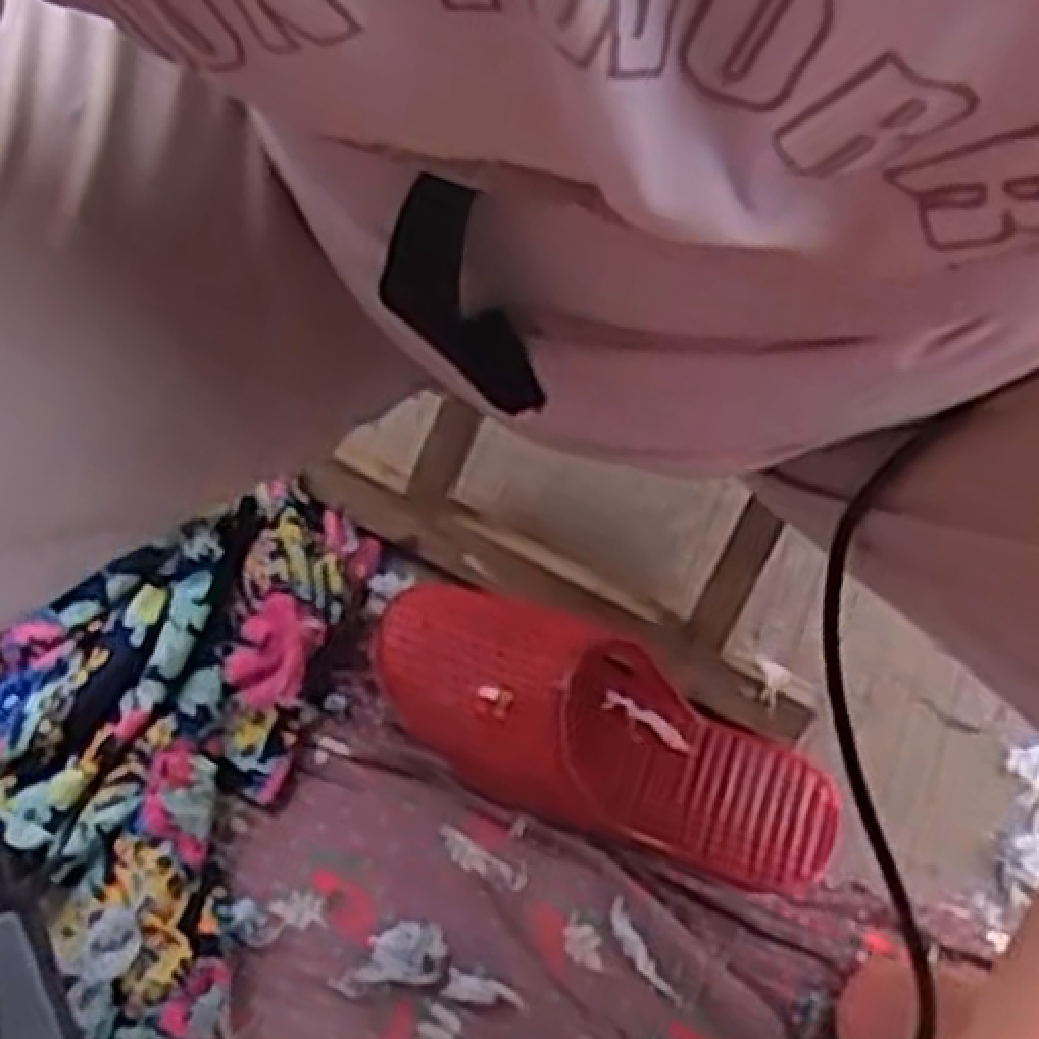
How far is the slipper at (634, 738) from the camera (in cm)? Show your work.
Opposite edges: (372, 644), (840, 829)
Actual span across the view ≈ 24.7 cm
Apparent span = √((840 - 372)² + (829 - 644)²) = 503 px
Focal length ≈ 1470 px
Distance = focal length × actual span / apparent span = 1470 × 24.7 / 503 = 72.2 cm
